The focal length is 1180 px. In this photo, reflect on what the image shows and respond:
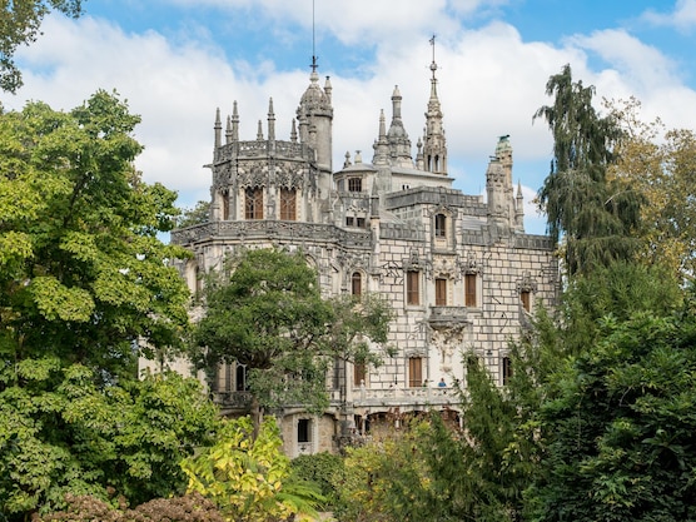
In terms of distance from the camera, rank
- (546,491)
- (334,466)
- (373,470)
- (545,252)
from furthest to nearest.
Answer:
1. (545,252)
2. (334,466)
3. (373,470)
4. (546,491)

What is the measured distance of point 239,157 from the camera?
47.6m

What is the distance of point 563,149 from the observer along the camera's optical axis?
51094 millimetres

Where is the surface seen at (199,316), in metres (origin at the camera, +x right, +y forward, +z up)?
(-6.15, 48.90, -2.29)

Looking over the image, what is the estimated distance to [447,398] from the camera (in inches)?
2029

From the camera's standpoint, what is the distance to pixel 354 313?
4438 centimetres

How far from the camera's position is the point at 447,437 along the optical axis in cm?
2060

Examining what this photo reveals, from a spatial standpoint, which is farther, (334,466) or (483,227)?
(483,227)

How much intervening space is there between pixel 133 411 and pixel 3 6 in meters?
14.9

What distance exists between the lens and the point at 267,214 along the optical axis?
155 feet

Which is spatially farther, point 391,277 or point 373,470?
point 391,277

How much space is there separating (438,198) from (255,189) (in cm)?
1006

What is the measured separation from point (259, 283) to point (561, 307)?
22.3 m

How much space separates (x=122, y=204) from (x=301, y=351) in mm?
18215

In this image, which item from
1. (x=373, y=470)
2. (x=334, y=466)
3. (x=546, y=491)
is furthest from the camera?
(x=334, y=466)

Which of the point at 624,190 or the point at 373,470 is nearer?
the point at 373,470

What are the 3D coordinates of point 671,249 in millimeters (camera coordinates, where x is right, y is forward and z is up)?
(12663, 45860, 441)

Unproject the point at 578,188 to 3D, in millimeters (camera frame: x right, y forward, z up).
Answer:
(9707, 49308, 3052)

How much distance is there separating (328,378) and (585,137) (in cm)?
1540

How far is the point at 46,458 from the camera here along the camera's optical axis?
22017 mm

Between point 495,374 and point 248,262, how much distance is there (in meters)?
16.5

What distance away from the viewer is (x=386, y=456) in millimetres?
27834

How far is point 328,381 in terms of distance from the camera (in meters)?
48.8
